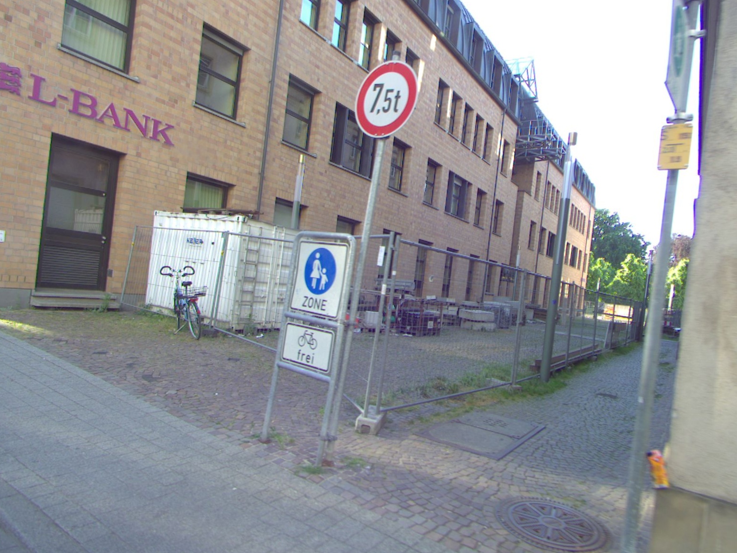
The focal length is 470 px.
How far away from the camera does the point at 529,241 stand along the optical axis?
36740mm

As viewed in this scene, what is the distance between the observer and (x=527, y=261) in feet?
116

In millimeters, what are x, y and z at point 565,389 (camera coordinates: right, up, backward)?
(3632, -2001, -8309)

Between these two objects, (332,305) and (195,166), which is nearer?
(332,305)

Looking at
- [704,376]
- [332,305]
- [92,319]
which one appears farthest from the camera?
[92,319]

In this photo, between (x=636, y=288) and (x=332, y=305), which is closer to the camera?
(x=332, y=305)

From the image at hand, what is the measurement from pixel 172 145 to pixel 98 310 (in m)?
4.24

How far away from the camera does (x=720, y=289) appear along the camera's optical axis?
80.0 inches

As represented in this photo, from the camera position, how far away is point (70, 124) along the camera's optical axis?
34.0 feet

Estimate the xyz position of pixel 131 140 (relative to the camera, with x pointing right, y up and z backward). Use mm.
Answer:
(-5480, 3037, -11345)

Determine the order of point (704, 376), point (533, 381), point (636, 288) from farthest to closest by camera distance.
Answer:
point (636, 288)
point (533, 381)
point (704, 376)

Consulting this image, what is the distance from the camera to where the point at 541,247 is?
129 ft

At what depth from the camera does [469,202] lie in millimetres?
26443

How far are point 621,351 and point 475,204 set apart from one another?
40.6ft

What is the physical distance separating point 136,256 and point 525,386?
30.7ft

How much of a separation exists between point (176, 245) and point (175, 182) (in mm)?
2218

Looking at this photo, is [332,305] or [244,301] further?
[244,301]

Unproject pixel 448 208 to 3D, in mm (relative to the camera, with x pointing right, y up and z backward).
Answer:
(4234, 3445, -24552)

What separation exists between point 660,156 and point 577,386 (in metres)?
7.73

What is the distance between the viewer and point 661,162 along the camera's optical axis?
2071 millimetres

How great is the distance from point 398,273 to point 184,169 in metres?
9.39

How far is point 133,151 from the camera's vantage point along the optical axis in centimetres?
1144

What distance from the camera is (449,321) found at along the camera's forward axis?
18.6 meters
